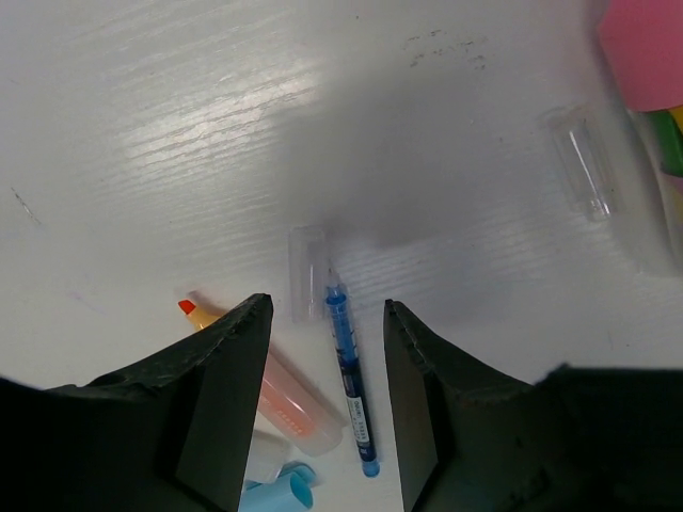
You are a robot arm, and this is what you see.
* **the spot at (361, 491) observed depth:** 236 mm.
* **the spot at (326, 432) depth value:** 208 mm.
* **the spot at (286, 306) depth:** 185 mm.
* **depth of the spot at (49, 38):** 141 mm.
